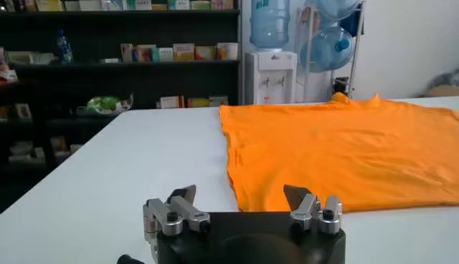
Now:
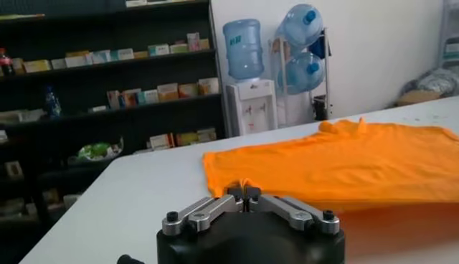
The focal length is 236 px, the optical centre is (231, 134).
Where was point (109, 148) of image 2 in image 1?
[118, 103]
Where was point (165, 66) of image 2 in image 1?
[183, 23]
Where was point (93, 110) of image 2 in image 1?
[105, 61]
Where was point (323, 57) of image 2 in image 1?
[355, 34]
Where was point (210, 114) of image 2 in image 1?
[224, 81]
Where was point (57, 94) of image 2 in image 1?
[69, 39]
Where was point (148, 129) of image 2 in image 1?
[160, 89]
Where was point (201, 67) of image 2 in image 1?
[222, 29]
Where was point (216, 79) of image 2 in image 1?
[236, 45]
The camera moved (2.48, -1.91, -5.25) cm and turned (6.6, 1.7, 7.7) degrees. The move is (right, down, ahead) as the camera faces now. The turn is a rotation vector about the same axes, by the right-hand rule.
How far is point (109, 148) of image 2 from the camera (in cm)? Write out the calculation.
In image 1: (118, 103)
Lens distortion: small
Without the rotation = (118, 103) rotated by (-6.6, -1.7, -7.7) degrees = (108, 146)
Disparity in y = 146 - 148 = -2 px, too small to triangulate
Depth by eye ~ 166.9 cm
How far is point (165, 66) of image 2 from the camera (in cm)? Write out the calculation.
In image 1: (183, 23)
Lens distortion: small
Without the rotation = (183, 23) rotated by (-6.6, -1.7, -7.7) degrees = (166, 61)
Disparity in y = 61 - 66 = -5 px, too small to triangulate
Depth by eye ~ 182.1 cm
